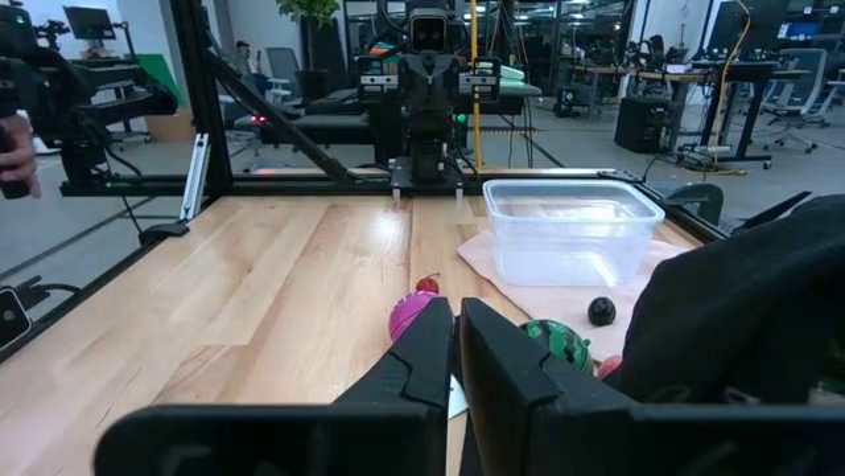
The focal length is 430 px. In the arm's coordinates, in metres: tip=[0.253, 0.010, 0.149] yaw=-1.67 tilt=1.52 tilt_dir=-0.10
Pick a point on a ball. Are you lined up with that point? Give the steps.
Ball: at (552, 335)
Where the gripper would land if lowered straight down: below the picture
Gap right in the picture ~ 0.081 m
Gap up in the picture ~ 0.153 m
Picture right, in the arm's axes = (cos(yaw), sin(yaw)) = (cos(-1.67), sin(-1.67)) = (-0.099, -0.995)
Picture up, in the arm's axes = (-sin(yaw), cos(yaw)) = (0.995, -0.099)
Move = gap right * picture right + gap up * picture up = 0.081 * (-0.099, -0.995) + 0.153 * (0.995, -0.099) = (0.144, -0.096) m
Target = tip + move = (0.253, 0.010) + (0.144, -0.096) = (0.397, -0.086) m
Length of the move = sqrt(0.144**2 + (-0.096)**2) = 0.173 m
Lined up (within 0.02 m)? 0.173 >= 0.02, so no
